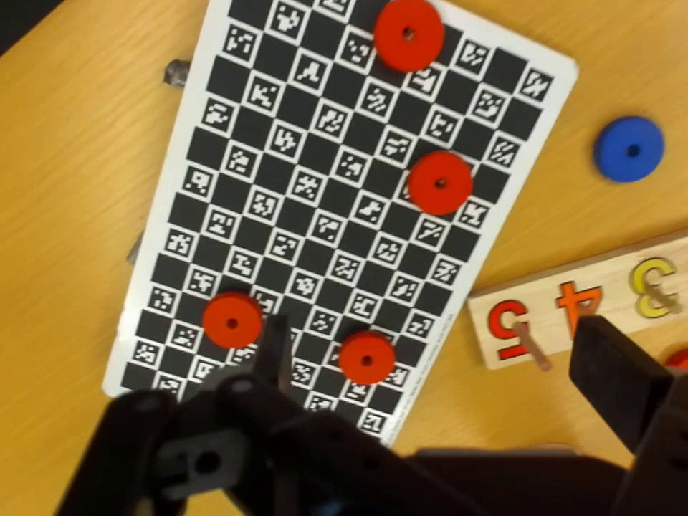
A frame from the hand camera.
more distant: the surface at (x=542, y=441) or the board at (x=297, y=168): The surface at (x=542, y=441)
further back: the surface at (x=297, y=126) or the surface at (x=20, y=390): The surface at (x=20, y=390)
point-to-point distance the surface at (x=666, y=107)–the board at (x=297, y=168): 21.6 cm
camera range to the surface at (x=666, y=107): 30.7 cm
the surface at (x=668, y=59) camera distance: 29.9 cm
camera-to-surface at (x=223, y=268) distance: 32.2 cm
